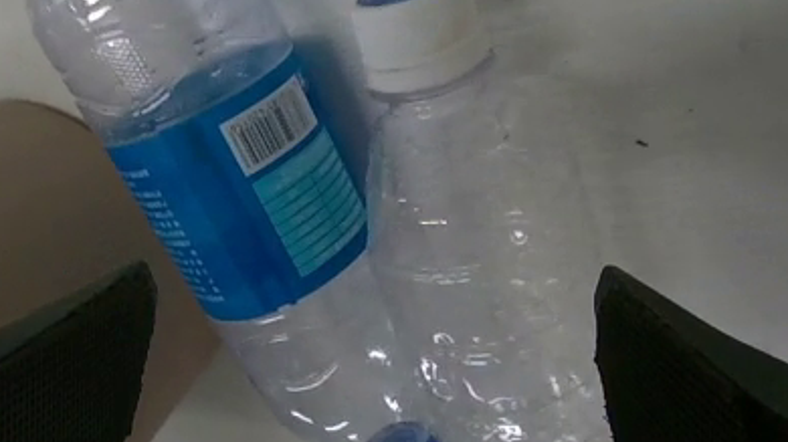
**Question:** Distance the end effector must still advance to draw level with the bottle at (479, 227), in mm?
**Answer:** 49 mm.

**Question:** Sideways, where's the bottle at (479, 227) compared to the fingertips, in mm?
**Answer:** Right by 26 mm.

